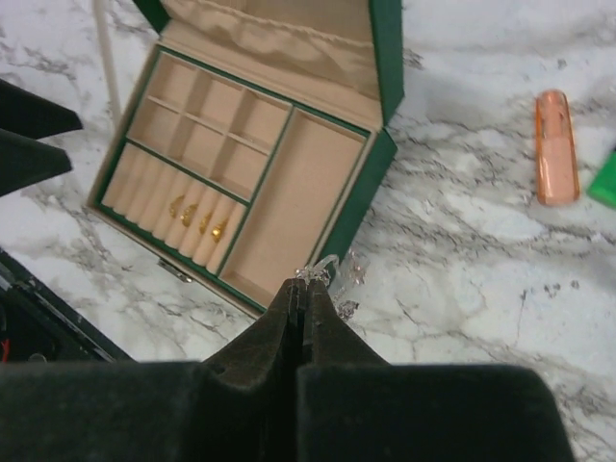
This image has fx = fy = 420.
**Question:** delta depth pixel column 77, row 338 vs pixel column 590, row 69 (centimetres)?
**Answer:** 17 centimetres.

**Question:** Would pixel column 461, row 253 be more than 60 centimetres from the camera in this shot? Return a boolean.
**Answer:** False

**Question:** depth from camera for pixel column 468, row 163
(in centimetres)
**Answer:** 33 centimetres.

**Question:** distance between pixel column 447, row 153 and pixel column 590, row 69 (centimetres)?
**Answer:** 12 centimetres.

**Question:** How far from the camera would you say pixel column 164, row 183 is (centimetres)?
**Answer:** 37 centimetres.

